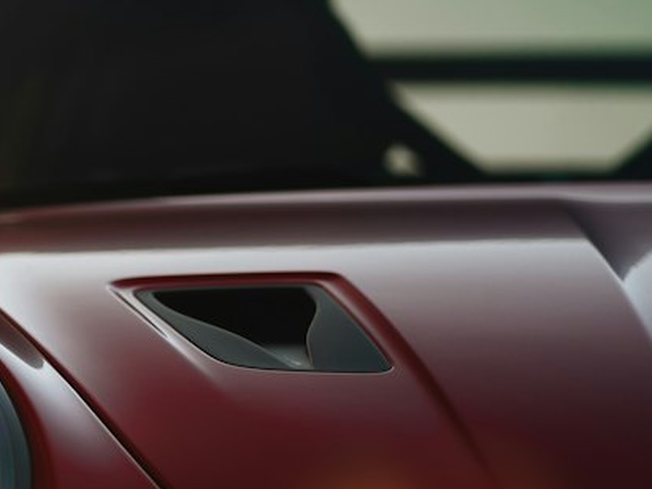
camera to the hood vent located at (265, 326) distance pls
2.22 meters.
